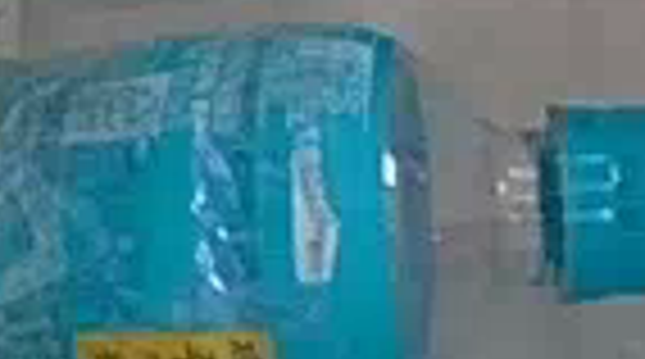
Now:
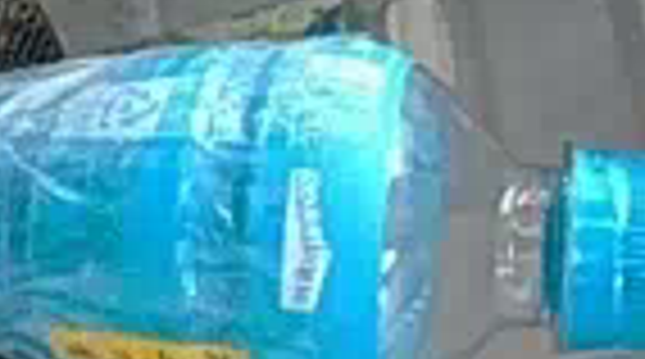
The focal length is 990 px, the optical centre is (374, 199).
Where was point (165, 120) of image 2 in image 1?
moved
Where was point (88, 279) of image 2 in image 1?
moved
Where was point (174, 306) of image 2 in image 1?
moved
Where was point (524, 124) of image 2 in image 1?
out of view
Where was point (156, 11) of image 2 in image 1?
out of view
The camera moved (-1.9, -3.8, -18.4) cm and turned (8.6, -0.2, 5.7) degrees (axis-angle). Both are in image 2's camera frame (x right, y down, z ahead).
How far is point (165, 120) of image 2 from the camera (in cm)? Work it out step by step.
Same point in image 1: it moved, so can't triangulate
Depth ≈ 13.8 cm
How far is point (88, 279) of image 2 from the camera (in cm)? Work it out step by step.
Same point in image 1: it moved, so can't triangulate
Depth ≈ 13.6 cm
